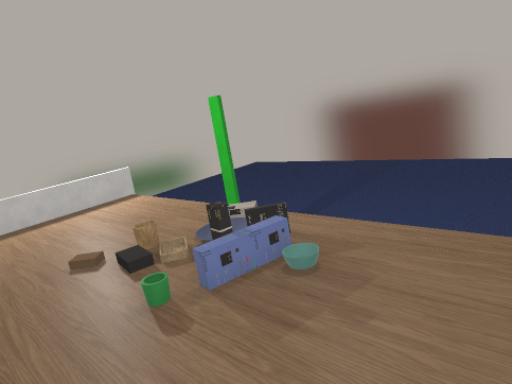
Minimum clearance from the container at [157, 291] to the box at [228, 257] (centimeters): 5.4
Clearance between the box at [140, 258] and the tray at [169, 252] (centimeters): 1.5
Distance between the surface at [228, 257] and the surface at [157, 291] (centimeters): 13.9
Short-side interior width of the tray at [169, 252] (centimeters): 5.7
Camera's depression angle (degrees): 13
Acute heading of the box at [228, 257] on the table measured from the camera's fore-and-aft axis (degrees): 55
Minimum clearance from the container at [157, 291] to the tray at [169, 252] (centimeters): 15.1
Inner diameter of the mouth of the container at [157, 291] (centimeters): 3.8
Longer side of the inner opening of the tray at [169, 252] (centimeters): 9.1
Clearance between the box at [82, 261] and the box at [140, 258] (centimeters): 5.2
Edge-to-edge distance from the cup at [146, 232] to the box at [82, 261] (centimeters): 8.3
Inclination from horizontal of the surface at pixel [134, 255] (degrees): 2
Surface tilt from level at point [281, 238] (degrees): 90
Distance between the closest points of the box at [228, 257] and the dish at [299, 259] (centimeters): 2.4
